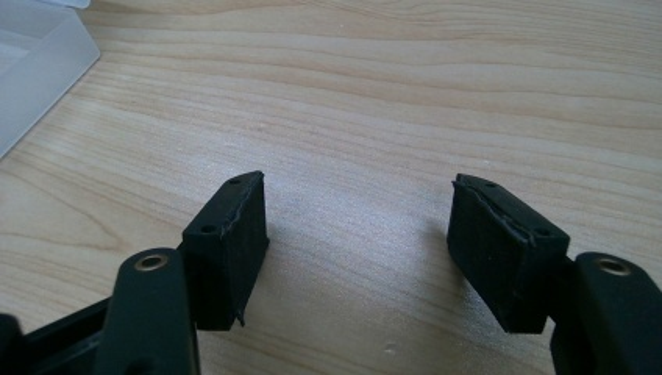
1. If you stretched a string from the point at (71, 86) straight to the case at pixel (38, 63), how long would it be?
I'd say 1.5 centimeters.
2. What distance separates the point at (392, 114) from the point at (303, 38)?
roughly 5.8 centimeters
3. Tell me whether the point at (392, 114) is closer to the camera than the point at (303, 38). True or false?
true
